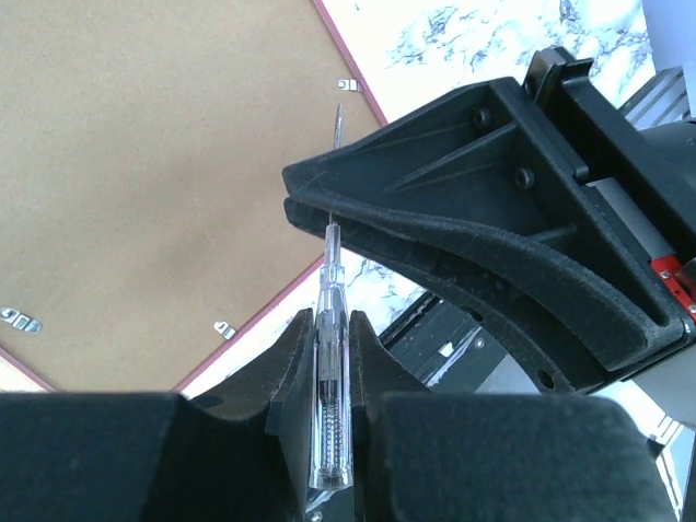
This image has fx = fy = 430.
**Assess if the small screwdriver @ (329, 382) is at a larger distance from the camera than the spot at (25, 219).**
nope

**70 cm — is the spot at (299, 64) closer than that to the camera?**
yep

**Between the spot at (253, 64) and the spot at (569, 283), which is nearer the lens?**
Looks like the spot at (569, 283).

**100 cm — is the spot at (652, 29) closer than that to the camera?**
yep

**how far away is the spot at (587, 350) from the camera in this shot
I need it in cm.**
The camera is 13.2 cm from the spot at (587, 350).

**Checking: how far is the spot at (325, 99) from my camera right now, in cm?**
About 33.5 cm from the camera.

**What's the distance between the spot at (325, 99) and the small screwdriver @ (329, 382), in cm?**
It's about 26.8 cm.

